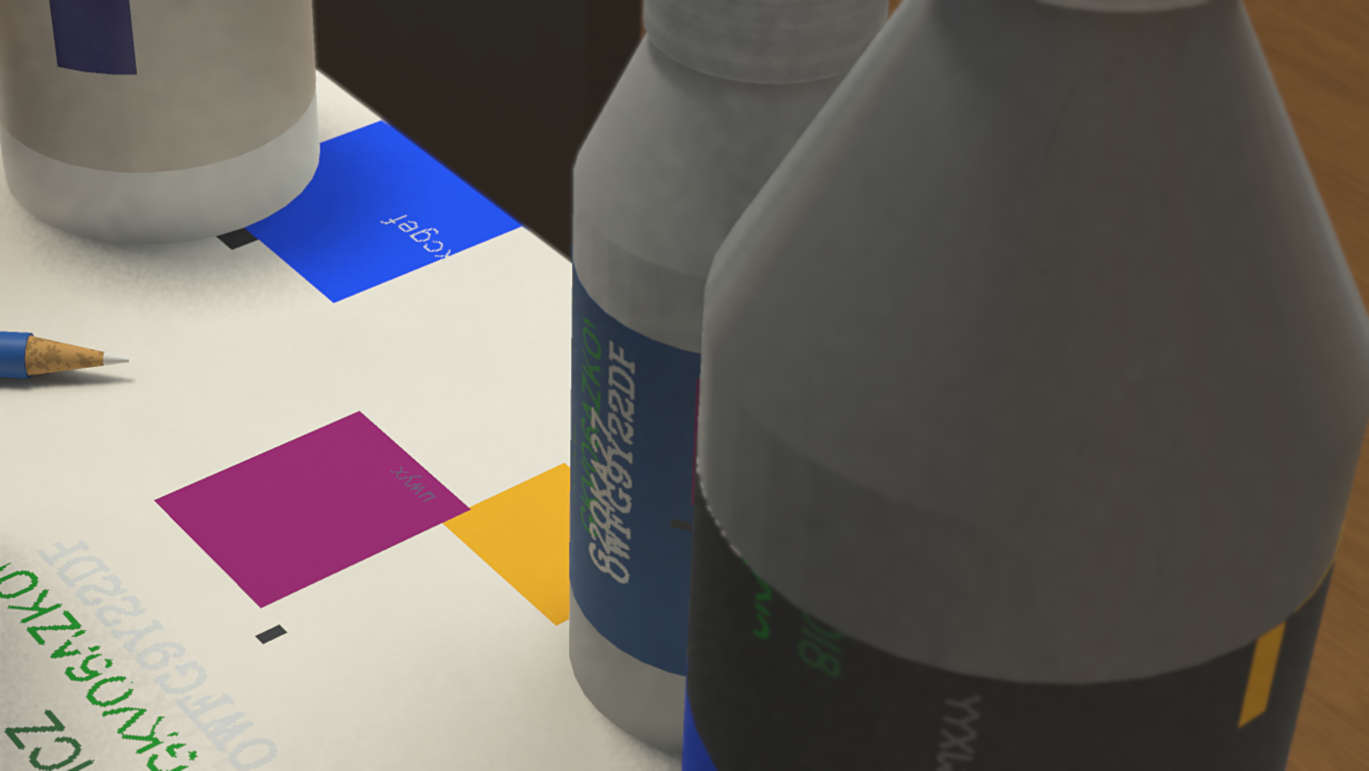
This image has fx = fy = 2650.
The depth gap between the point at (x=715, y=502) and the farther point at (x=629, y=11) is 111.2 cm.
The depth gap between the point at (x=242, y=169) and the farther point at (x=337, y=79) is 111.5 cm.
In camera coordinates, the point at (x=1096, y=701) has a depth of 23.5 cm.
Between the point at (x=834, y=381) and the point at (x=343, y=82), the greater distance from the camera belongs to the point at (x=343, y=82).
